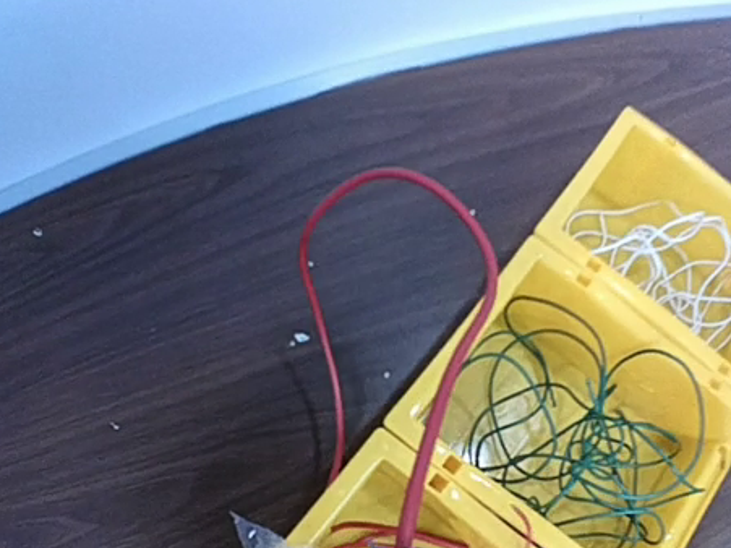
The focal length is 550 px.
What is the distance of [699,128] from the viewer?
15.49 inches

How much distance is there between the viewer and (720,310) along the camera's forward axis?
306 millimetres

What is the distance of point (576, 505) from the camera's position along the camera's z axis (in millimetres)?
277

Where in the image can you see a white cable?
[678, 266]

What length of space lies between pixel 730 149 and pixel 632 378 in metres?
0.263

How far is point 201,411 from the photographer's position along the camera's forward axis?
0.302 meters

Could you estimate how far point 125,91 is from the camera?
0.359m

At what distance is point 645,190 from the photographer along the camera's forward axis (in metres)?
0.313

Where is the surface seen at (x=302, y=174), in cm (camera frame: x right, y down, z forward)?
(-4.3, -6.8, 36.6)

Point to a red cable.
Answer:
(401, 174)

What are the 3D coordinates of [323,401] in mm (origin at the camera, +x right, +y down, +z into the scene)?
(-24, 73, 306)

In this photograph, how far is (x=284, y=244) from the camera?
345mm

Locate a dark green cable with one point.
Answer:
[589,428]

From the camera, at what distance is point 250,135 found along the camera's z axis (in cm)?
37.9

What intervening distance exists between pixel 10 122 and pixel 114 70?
8.8cm

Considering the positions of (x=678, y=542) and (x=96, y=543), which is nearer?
(x=678, y=542)

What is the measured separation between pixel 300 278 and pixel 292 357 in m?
0.050

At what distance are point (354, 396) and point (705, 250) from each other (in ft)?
0.788

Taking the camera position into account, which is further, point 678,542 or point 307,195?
point 307,195

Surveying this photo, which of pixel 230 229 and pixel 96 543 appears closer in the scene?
pixel 96 543
